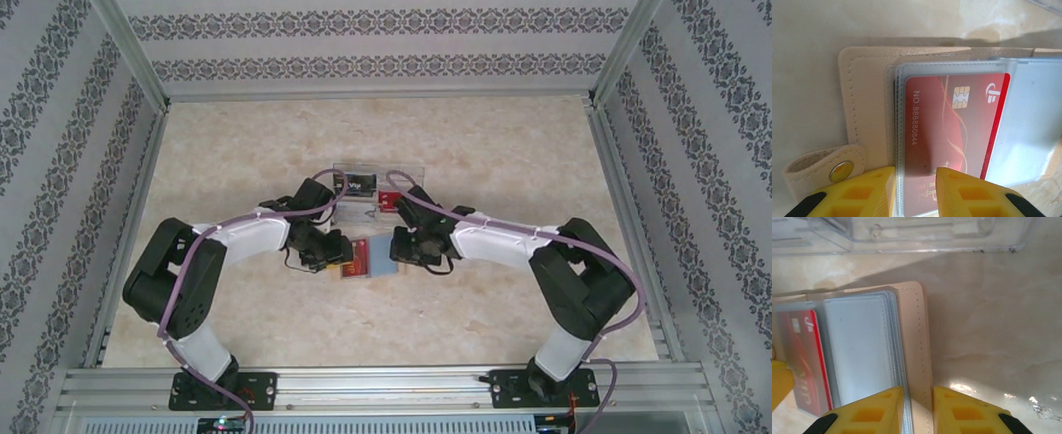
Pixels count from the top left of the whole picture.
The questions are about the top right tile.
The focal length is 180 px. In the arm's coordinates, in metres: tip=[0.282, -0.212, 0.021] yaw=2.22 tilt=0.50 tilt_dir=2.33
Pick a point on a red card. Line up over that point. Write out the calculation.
Red card: pixel (953, 131)
Spot straight below the gripper: (915, 174)
Gap right in the image ≈ 0.020 m
Gap up in the image ≈ 0.023 m
Image right, in the arm's axes = (cos(yaw), sin(yaw)) = (cos(2.22), sin(2.22)) = (-0.605, 0.797)
Image up, in the arm's axes = (-sin(yaw), cos(yaw)) = (-0.797, -0.605)
Move = gap right × image right + gap up × image up = 0.020 × (-0.605, 0.797) + 0.023 × (-0.797, -0.605) = (-0.030, 0.002) m
Target = tip + move = (0.282, -0.212) + (-0.030, 0.002) = (0.252, -0.210) m
Length of the move = √((-0.030)² + 0.002²) = 0.030 m
Lined up before moving (within 0.02 m)? 0.030 ≥ 0.02, so no
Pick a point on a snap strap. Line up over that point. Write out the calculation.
Snap strap: pixel (826, 167)
Spot straight below the gripper: (915, 174)
Gap right in the image ≈ -0.040 m
Gap up in the image ≈ 0.019 m
Image right, in the arm's axes = (cos(yaw), sin(yaw)) = (cos(2.22), sin(2.22)) = (-0.605, 0.797)
Image up, in the arm's axes = (-sin(yaw), cos(yaw)) = (-0.797, -0.605)
Move = gap right × image right + gap up × image up = -0.040 × (-0.605, 0.797) + 0.019 × (-0.797, -0.605) = (0.009, -0.043) m
Target = tip + move = (0.282, -0.212) + (0.009, -0.043) = (0.291, -0.255) m
Length of the move = √(0.009² + (-0.043)²) = 0.044 m
Lined up before moving (within 0.02 m)? 0.044 ≥ 0.02, so no
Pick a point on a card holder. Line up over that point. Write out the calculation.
Card holder: pixel (869, 113)
Spot straight below the gripper: (915, 174)
Gap right in the image ≈ -0.019 m
Gap up in the image ≈ 0.037 m
Image right, in the arm's axes = (cos(yaw), sin(yaw)) = (cos(2.22), sin(2.22)) = (-0.605, 0.797)
Image up, in the arm's axes = (-sin(yaw), cos(yaw)) = (-0.797, -0.605)
Move = gap right × image right + gap up × image up = -0.019 × (-0.605, 0.797) + 0.037 × (-0.797, -0.605) = (-0.018, -0.038) m
Target = tip + move = (0.282, -0.212) + (-0.018, -0.038) = (0.264, -0.250) m
Length of the move = √((-0.018)² + (-0.038)²) = 0.042 m
Lined up before moving (within 0.02 m)? 0.042 ≥ 0.02, so no
